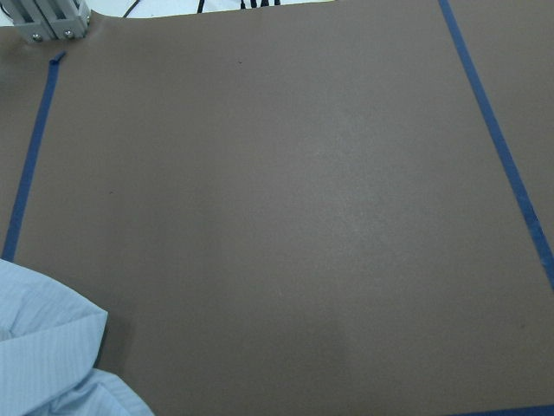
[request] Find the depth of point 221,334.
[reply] 27.0 cm from the camera.
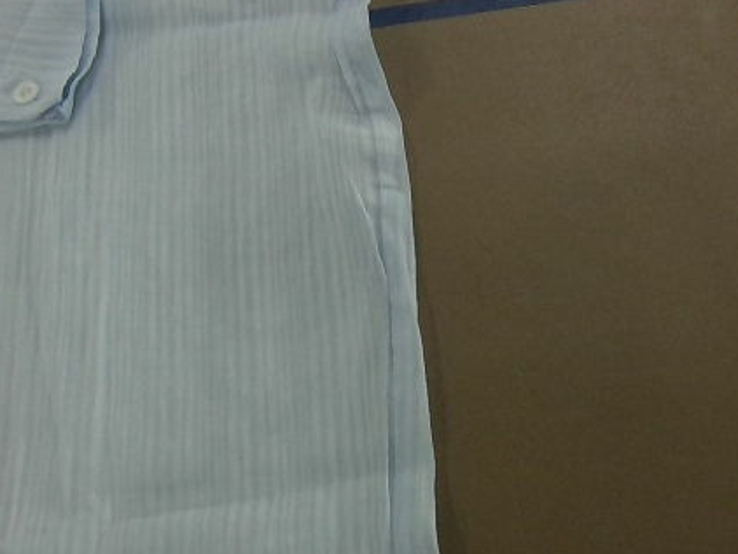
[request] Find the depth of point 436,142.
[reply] 33.8 cm from the camera.
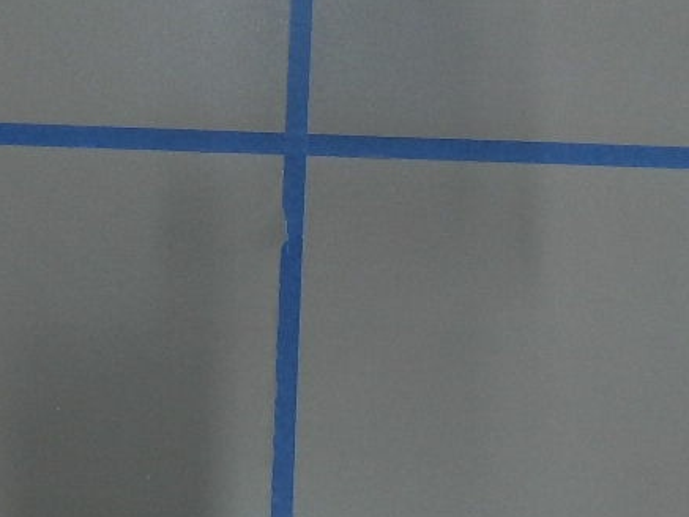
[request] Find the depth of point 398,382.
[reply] 32.7 cm from the camera.
